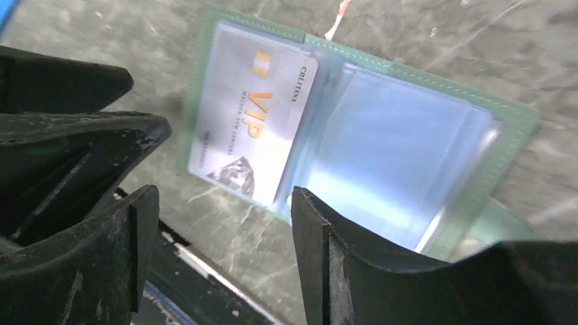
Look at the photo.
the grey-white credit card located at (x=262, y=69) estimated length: 8.9cm
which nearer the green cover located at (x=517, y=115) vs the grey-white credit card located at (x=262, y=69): the green cover
